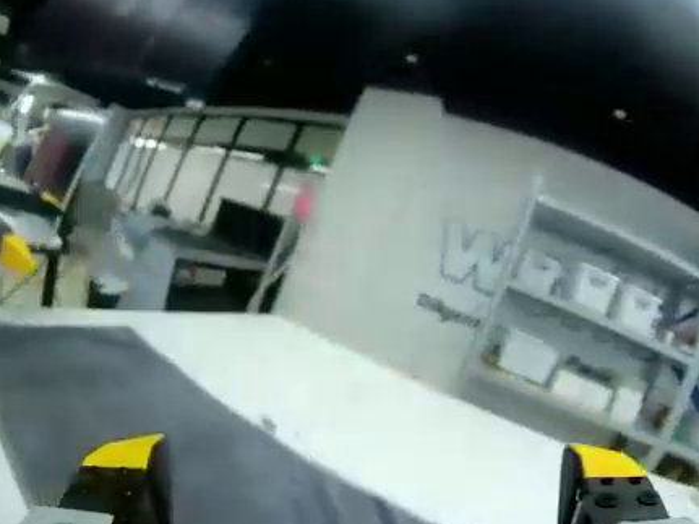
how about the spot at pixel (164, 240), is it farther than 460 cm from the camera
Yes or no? no
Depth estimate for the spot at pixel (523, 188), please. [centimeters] 257.4 cm
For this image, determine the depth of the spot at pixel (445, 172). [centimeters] 280.4 cm
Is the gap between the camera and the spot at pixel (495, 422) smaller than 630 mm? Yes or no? no
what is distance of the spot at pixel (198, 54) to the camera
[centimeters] 49.3 cm
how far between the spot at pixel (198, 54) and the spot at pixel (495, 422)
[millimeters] 1110 mm
